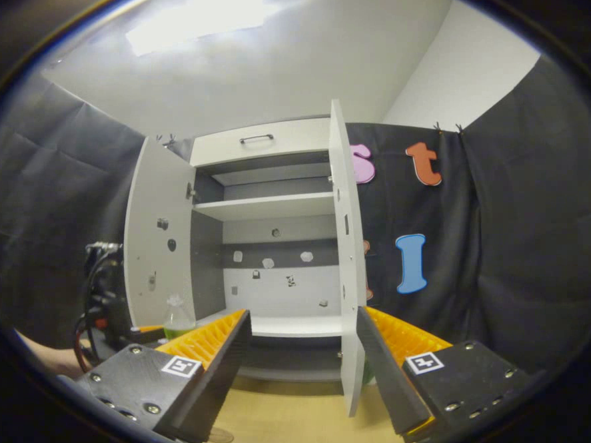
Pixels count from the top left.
Prompt: I'd like the distance from the camera to the surface at (185, 165).
Response: It's about 60.0cm away.

Prompt: distance from camera to the surface at (306, 150)?
Response: The surface at (306, 150) sits about 62.9cm away.

Prompt: How far is the surface at (354, 225) from where the picture was taken?
Response: About 31.6cm.

Prompt: depth from camera for the surface at (353, 278)
Response: It's 32.1cm away.

Prompt: Is it more than 40cm from the camera to the surface at (217, 291)? Return a boolean.
Response: True

Prompt: How far back from the lens is the surface at (391, 251)?
Response: The depth is 86.9cm.

Prompt: Camera-to-surface at (426, 80) range?
Response: I'd say 120.7cm.

